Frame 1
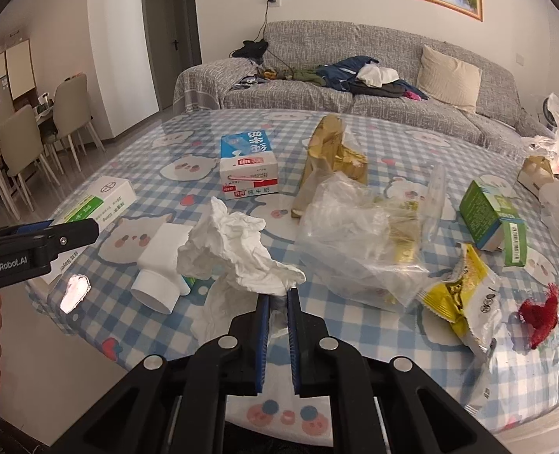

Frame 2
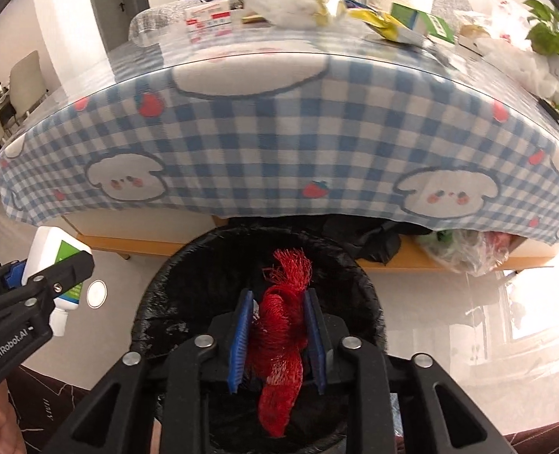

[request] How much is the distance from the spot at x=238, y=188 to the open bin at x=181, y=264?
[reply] 13.2 centimetres
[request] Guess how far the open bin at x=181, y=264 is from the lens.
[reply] 27.7 centimetres
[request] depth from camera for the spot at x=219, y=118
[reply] 15.5 centimetres
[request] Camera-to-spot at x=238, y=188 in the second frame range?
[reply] 21.6 centimetres
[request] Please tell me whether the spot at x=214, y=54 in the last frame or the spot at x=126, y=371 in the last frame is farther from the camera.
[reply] the spot at x=214, y=54 in the last frame
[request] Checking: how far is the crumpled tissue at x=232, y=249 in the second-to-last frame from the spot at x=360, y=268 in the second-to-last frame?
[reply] 8.2 centimetres
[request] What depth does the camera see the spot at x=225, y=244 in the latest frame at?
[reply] 29.8 centimetres
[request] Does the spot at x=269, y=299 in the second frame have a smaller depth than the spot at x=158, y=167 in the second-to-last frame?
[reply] yep
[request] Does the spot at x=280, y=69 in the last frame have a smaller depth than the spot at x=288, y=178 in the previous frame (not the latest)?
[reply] yep
